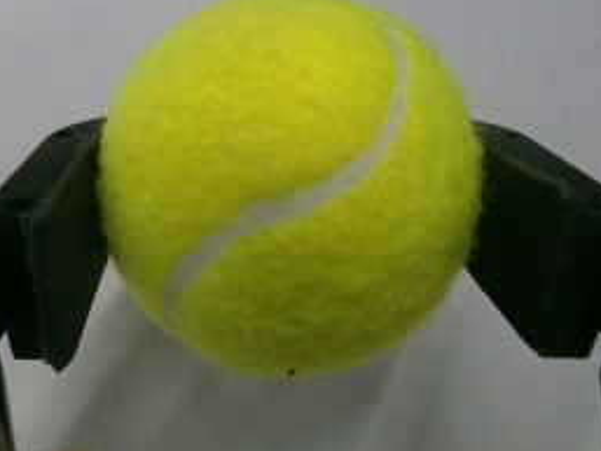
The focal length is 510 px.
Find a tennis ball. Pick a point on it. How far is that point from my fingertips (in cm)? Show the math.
Where the fingertips would meet: at (270, 176), depth: about 10.8 cm
Tennis ball: at (291, 153), depth: about 7.2 cm
Ahead = object depth - fingertip depth = 7.2 - 10.8 = -3.6 cm
Right of the fingertips: about 0.1 cm
Down from the fingertips: about -0.2 cm
Distance = sqrt(ahead^2 + right^2 + down^2) = sqrt((-3.6)^2 + 0.1^2 + (-0.2)^2) = 3.6 cm
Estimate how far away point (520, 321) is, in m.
0.087
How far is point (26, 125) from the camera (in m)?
0.146
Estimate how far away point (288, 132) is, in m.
0.073
